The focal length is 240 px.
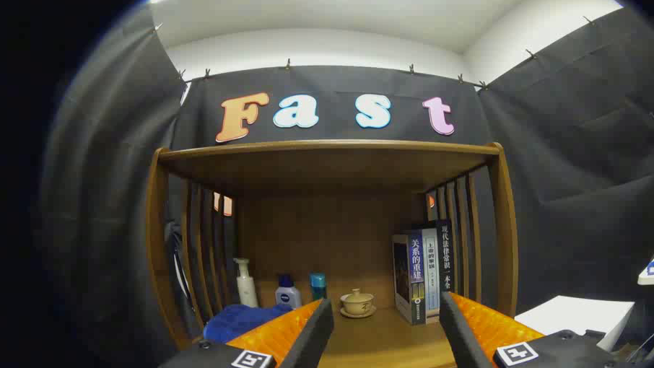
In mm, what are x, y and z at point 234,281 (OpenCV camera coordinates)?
(-257, 275, 538)

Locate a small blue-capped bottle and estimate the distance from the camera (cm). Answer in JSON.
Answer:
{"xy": [286, 292], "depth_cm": 52.1}

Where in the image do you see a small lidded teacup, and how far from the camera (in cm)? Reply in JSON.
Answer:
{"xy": [357, 303], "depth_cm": 49.3}

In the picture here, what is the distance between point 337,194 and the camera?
0.646m

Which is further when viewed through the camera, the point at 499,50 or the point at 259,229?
the point at 499,50

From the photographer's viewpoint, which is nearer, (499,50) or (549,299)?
(549,299)

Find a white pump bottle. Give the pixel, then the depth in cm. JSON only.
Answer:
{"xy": [246, 283], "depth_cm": 52.6}

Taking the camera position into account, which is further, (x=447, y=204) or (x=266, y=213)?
(x=266, y=213)

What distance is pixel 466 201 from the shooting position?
43.0 cm

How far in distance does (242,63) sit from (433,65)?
60.43 inches

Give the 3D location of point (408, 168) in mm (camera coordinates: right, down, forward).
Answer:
(146, -34, 408)

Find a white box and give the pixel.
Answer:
[575, 314]

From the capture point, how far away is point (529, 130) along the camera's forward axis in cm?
97.1

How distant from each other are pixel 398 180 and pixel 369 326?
394mm

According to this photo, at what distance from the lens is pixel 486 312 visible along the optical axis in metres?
0.087

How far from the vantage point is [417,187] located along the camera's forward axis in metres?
0.571

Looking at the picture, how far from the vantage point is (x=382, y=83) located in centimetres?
122.4

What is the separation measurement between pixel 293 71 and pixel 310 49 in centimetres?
58.1

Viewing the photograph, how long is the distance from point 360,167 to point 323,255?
1.118ft

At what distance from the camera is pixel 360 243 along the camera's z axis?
2.042 feet

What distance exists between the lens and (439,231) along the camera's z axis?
17.81 inches

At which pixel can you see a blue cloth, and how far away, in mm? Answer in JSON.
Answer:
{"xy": [240, 321], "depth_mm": 375}

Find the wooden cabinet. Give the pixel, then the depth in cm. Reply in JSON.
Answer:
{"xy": [325, 174], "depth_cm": 44.6}
